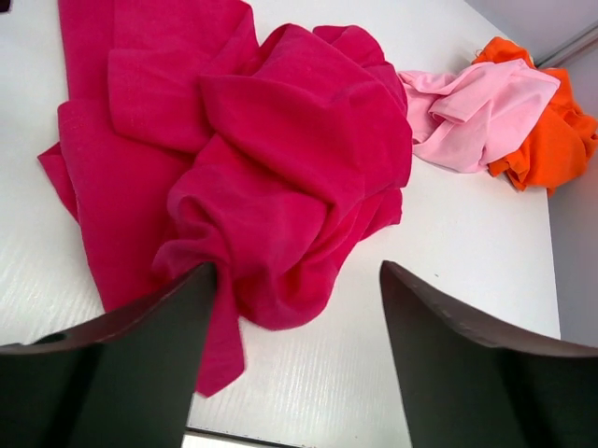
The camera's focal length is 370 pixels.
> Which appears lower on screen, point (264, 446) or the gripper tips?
point (264, 446)
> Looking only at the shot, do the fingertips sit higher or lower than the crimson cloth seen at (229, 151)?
lower
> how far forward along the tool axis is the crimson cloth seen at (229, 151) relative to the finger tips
125 millimeters
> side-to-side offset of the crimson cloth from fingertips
left by 49 millimeters
